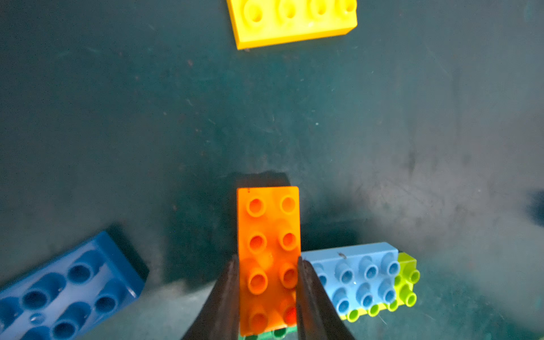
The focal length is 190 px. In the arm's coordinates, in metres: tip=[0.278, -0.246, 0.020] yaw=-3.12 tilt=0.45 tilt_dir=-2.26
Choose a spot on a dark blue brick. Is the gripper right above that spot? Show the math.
Dark blue brick: pixel (68, 291)
Spot straight below the gripper: (270, 274)
Error right in the image ≈ -0.082 m
Error up in the image ≈ 0.008 m, ignoring height (the point only appears below the landing spot because of the viewpoint)
Image right, in the arm's axes = (cos(yaw), sin(yaw)) = (cos(-3.12), sin(-3.12)) = (-1.000, -0.022)
Image up, in the arm's axes = (-sin(yaw), cos(yaw)) = (0.022, -1.000)
Move = error right × image right + error up × image up = -0.082 × (-1.000, -0.022) + 0.008 × (0.022, -1.000) = (0.082, -0.006) m
Goal = tip + move = (0.278, -0.246) + (0.082, -0.006) = (0.360, -0.252) m
Distance to move = √(0.082² + (-0.006)²) = 0.082 m
Lined up (within 0.02 m)? 0.082 ≥ 0.02, so no
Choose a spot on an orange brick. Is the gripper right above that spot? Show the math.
Orange brick: pixel (269, 236)
Spot straight below the gripper: (270, 274)
Error right in the image ≈ -0.002 m
Error up in the image ≈ 0.021 m
Image right, in the arm's axes = (cos(yaw), sin(yaw)) = (cos(-3.12), sin(-3.12)) = (-1.000, -0.022)
Image up, in the arm's axes = (-sin(yaw), cos(yaw)) = (0.022, -1.000)
Move = error right × image right + error up × image up = -0.002 × (-1.000, -0.022) + 0.021 × (0.022, -1.000) = (0.002, -0.021) m
Goal = tip + move = (0.278, -0.246) + (0.002, -0.021) = (0.280, -0.267) m
Distance to move = √(0.002² + (-0.021)²) = 0.021 m
Lined up (within 0.02 m)? 0.021 ≥ 0.02, so no
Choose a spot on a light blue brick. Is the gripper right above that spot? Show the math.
Light blue brick: pixel (357, 270)
Spot straight below the gripper: (270, 274)
Error right in the image ≈ 0.047 m
Error up in the image ≈ -0.003 m
Image right, in the arm's axes = (cos(yaw), sin(yaw)) = (cos(-3.12), sin(-3.12)) = (-1.000, -0.022)
Image up, in the arm's axes = (-sin(yaw), cos(yaw)) = (0.022, -1.000)
Move = error right × image right + error up × image up = 0.047 × (-1.000, -0.022) + (-0.003) × (0.022, -1.000) = (-0.047, 0.002) m
Goal = tip + move = (0.278, -0.246) + (-0.047, 0.002) = (0.231, -0.244) m
Distance to move = √((-0.047)² + 0.002²) = 0.047 m
Lined up (within 0.02 m)? 0.047 ≥ 0.02, so no
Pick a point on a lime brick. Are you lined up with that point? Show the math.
Lime brick: pixel (408, 279)
Spot straight below the gripper: (270, 274)
Error right in the image ≈ 0.088 m
Error up in the image ≈ -0.019 m
Image right, in the arm's axes = (cos(yaw), sin(yaw)) = (cos(-3.12), sin(-3.12)) = (-1.000, -0.022)
Image up, in the arm's axes = (-sin(yaw), cos(yaw)) = (0.022, -1.000)
Move = error right × image right + error up × image up = 0.088 × (-1.000, -0.022) + (-0.019) × (0.022, -1.000) = (-0.088, 0.017) m
Goal = tip + move = (0.278, -0.246) + (-0.088, 0.017) = (0.190, -0.229) m
Distance to move = √((-0.088)² + 0.017²) = 0.090 m
Lined up (within 0.02 m)? 0.090 ≥ 0.02, so no
